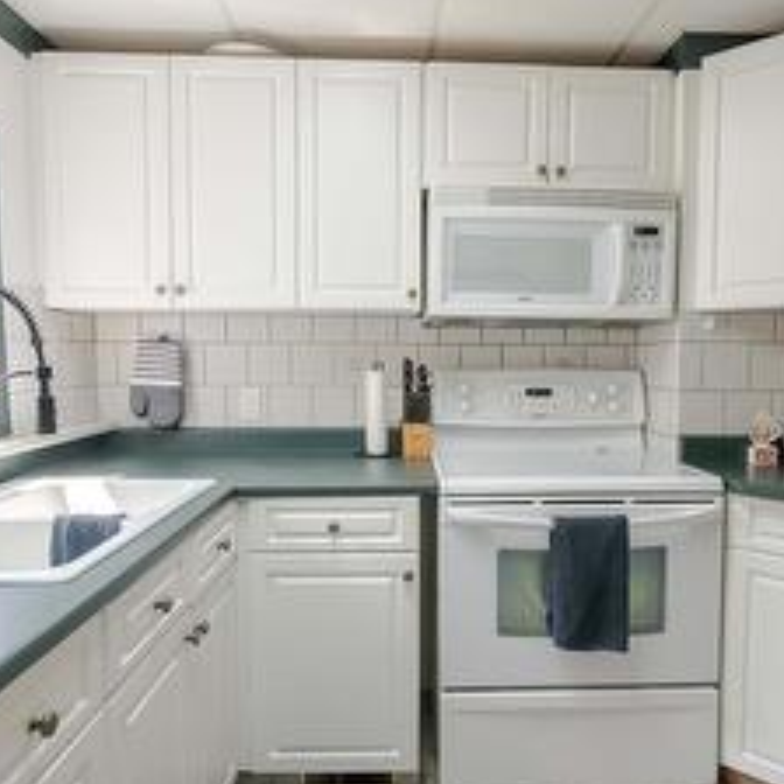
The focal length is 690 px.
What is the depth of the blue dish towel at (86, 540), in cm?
162.3
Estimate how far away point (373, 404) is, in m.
2.345
